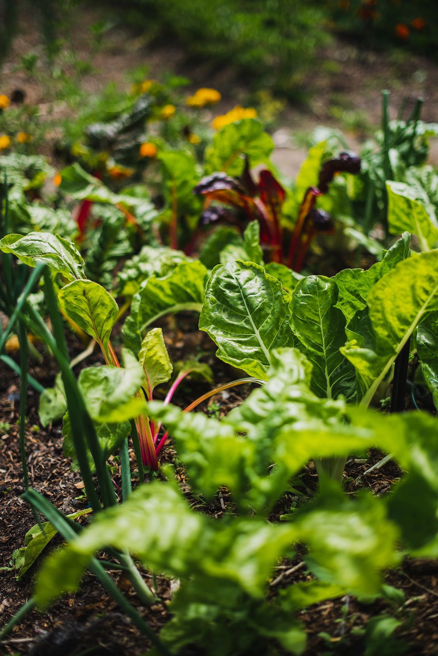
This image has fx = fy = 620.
How wide should I open the fingers to get around the glossy wet leaf near column 245, row 315? -> 111 millimeters
How long is the rainbow chard stem near column 208, row 396, as best you can tell? -> 153 millimeters
Tell me: the rainbow chard stem near column 208, row 396 or the swiss chard plant near column 272, row 204, which is nearer the camera? -> the rainbow chard stem
In terms of distance to the camera, which is greater: the purple-red chard leaf near column 272, row 209 or the glossy wet leaf near column 245, row 315? -> the purple-red chard leaf
